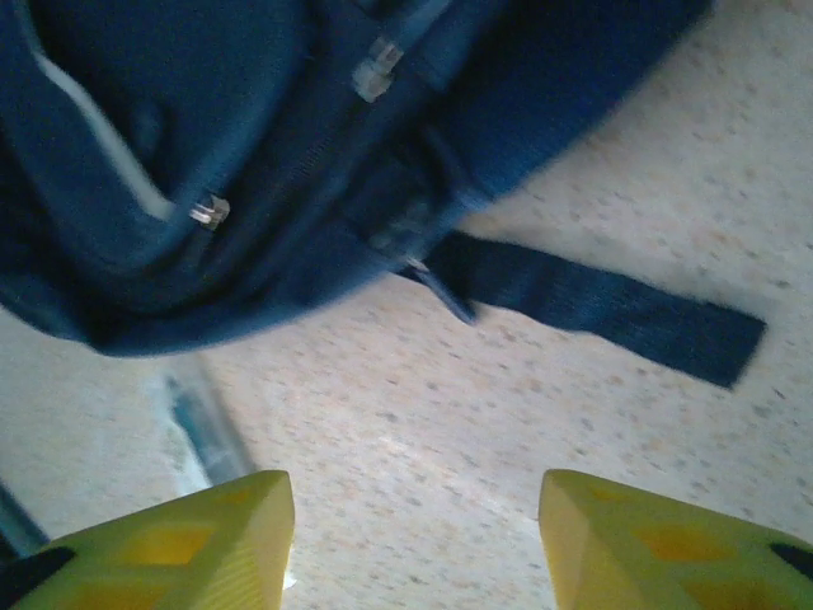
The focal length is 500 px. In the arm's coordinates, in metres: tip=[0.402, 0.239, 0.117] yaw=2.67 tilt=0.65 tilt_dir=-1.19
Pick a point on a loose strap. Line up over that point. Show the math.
Loose strap: pixel (597, 305)
Spot straight below the gripper: (556, 391)
Error right in the image ≈ 0.015 m
Error up in the image ≈ 0.031 m
Image right, in the arm's axes = (cos(yaw), sin(yaw)) = (cos(2.67), sin(2.67)) = (-0.891, 0.454)
Image up, in the arm's axes = (-sin(yaw), cos(yaw)) = (-0.454, -0.891)
Move = error right * image right + error up * image up = 0.015 * (-0.891, 0.454) + 0.031 * (-0.454, -0.891) = (-0.027, -0.021) m
New position = tip + move = (0.402, 0.239) + (-0.027, -0.021) = (0.375, 0.218) m
Length of the move = sqrt((-0.027)^2 + (-0.021)^2) = 0.034 m
Lined up before moving (within 0.02 m)? 0.034 >= 0.02, so no
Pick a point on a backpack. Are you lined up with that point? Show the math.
Backpack: pixel (229, 140)
Spot straight below the gripper: (556, 391)
Error right in the image ≈ -0.095 m
Error up in the image ≈ 0.089 m
Image right, in the arm's axes = (cos(yaw), sin(yaw)) = (cos(2.67), sin(2.67)) = (-0.891, 0.454)
Image up, in the arm's axes = (-sin(yaw), cos(yaw)) = (-0.454, -0.891)
Move = error right * image right + error up * image up = -0.095 * (-0.891, 0.454) + 0.089 * (-0.454, -0.891) = (0.044, -0.122) m
New position = tip + move = (0.402, 0.239) + (0.044, -0.122) = (0.446, 0.117) m
Length of the move = sqrt(0.044^2 + (-0.122)^2) = 0.130 m
Lined up (within 0.02 m)? 0.130 >= 0.02, so no
